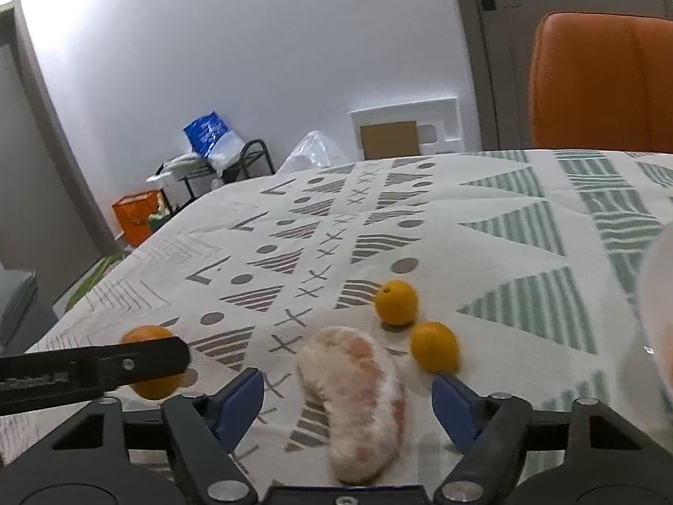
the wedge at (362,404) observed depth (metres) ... 0.170
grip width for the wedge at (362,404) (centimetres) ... 3.8
